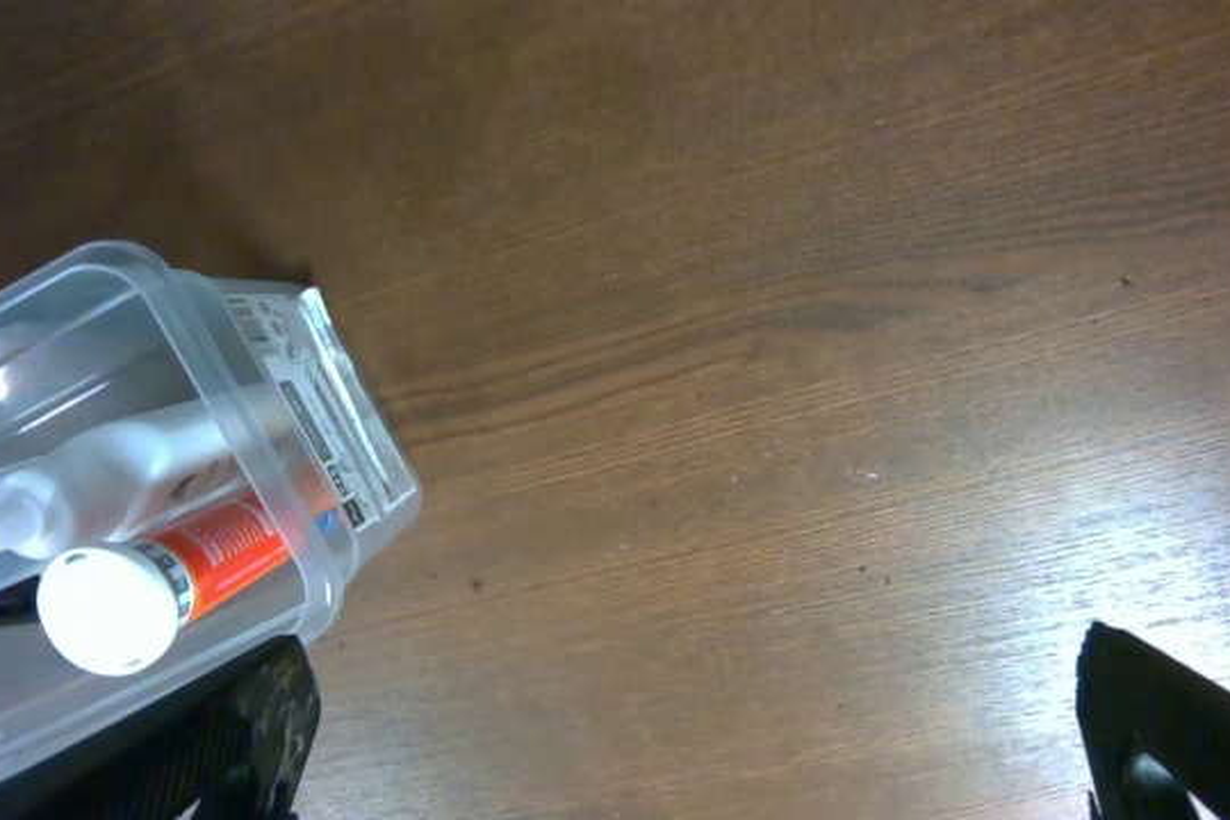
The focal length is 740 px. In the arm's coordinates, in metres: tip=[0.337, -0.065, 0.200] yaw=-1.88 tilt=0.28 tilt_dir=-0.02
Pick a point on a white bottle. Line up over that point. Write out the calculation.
White bottle: at (144, 468)
Where the gripper would land: (714, 411)
Gap right in the picture: about -0.169 m
Gap up in the picture: about -0.005 m
Picture right, in the arm's axes = (cos(yaw), sin(yaw)) = (cos(-1.88), sin(-1.88)) = (-0.304, -0.953)
Picture up, in the arm's axes = (-sin(yaw), cos(yaw)) = (0.953, -0.304)
Move = gap right * picture right + gap up * picture up = -0.169 * (-0.304, -0.953) + (-0.005) * (0.953, -0.304) = (0.047, 0.163) m
Goal = tip + move = (0.337, -0.065) + (0.047, 0.163) = (0.384, 0.098) m
Length of the move = sqrt(0.047^2 + 0.163^2) = 0.170 m
Lined up before the move (within 0.02 m)? 0.170 >= 0.02, so no
